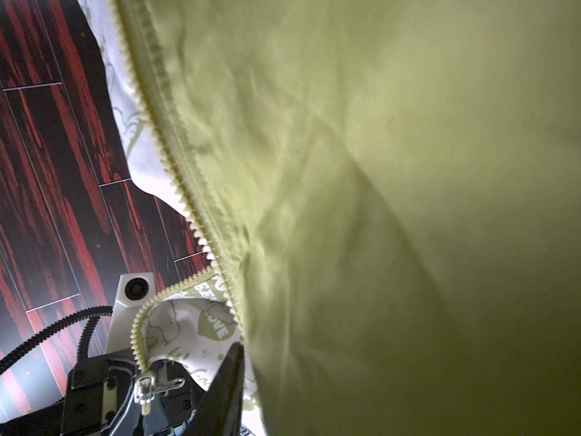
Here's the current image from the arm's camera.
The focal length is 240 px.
how far apart the zipper slider located at (145,389) and the surface at (130,121)
Answer in a sentence.

The zipper slider located at (145,389) and the surface at (130,121) are 16.3 centimetres apart.

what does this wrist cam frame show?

A close-up of green fabric with an open zipper beside a black and white gripper, over a dark red-and-black wood-plank surface.

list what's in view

Green fabric lining, a zipper with its metal pull, white printed fabric, black and white gripper parts, ribbed black cables and a red-and-black plank surface.

please estimate depth for the surface at (130,121)
Answer in a sentence.

Measured from the camera, the surface at (130,121) is 10.0 centimetres away.

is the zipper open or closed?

open

Work out how far the surface at (71,177) is from the camera's viewpoint. Answer in a sentence.

In this image, the depth of the surface at (71,177) is roughly 54.1 centimetres.

Work out whether the surface at (5,53) or the zipper slider located at (145,389) is the more distant one. Answer in a sentence.

As for the surface at (5,53) and the zipper slider located at (145,389), the farther away is the surface at (5,53).

